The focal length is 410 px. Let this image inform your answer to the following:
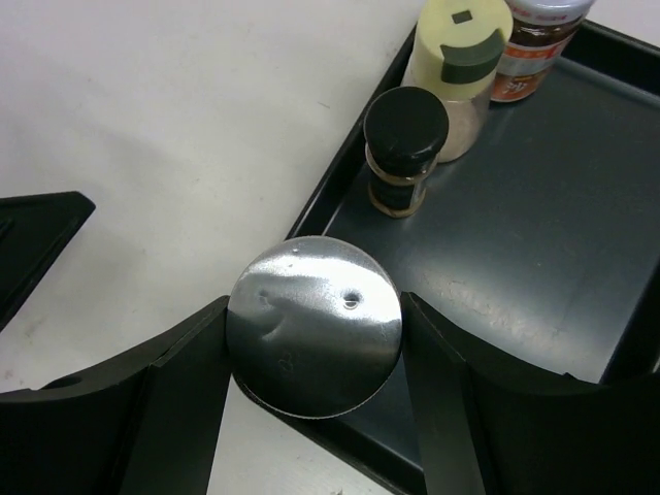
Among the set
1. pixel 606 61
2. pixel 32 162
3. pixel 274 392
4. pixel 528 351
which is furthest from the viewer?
pixel 32 162

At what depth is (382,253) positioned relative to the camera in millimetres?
291

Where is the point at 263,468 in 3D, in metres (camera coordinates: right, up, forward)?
(-0.046, -0.148, 0.273)

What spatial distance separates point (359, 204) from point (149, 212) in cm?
16.4

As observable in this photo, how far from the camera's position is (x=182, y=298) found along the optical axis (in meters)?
0.301

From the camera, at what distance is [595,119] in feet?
0.961

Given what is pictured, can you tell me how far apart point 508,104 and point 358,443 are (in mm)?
265

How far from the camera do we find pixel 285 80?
1.064ft

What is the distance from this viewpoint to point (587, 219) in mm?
281

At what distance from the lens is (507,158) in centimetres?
29.4

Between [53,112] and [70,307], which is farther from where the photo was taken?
[53,112]

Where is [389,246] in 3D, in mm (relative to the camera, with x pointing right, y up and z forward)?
(41, 3, 291)

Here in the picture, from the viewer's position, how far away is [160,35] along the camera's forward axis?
34.4cm

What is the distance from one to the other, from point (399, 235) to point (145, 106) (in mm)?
234

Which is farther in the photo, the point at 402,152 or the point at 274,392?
the point at 402,152

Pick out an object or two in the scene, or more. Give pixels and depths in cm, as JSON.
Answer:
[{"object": "orange-labelled jar", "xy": [531, 36], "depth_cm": 22.9}, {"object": "yellow-capped jar", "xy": [459, 52], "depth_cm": 19.7}, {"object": "black-capped bottle", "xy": [405, 144], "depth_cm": 19.2}]

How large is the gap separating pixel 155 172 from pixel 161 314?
112 millimetres

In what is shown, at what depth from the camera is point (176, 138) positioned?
0.325 m
